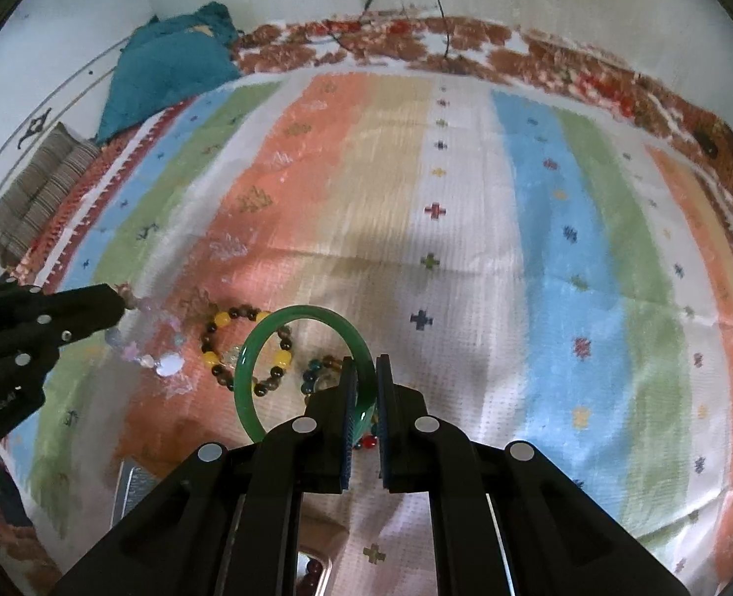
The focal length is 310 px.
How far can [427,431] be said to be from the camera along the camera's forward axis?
0.075m

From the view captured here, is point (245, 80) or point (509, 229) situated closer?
point (509, 229)

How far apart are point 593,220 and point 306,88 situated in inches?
18.76

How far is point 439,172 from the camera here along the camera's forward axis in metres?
0.298

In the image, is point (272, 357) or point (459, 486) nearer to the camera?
point (459, 486)

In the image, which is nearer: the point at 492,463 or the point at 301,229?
the point at 492,463

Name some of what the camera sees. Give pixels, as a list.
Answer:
- striped cushion [40,189]
- green bangle [247,366]
- pale pink-and-white bead bracelet [146,352]

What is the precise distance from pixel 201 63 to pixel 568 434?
34.24 inches

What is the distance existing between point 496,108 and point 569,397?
0.412 m

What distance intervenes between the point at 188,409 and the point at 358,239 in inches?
8.02

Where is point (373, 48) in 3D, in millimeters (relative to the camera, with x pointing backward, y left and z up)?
(-492, -12, 537)

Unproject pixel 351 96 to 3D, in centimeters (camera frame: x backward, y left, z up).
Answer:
(-39.4, 2.4, 31.1)

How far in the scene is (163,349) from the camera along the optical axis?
0.727 feet

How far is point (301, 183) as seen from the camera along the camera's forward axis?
0.307 m

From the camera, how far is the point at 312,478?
2.56 inches

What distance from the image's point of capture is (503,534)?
0.168ft

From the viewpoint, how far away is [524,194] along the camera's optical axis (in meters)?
0.276

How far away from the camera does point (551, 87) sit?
42.2 cm
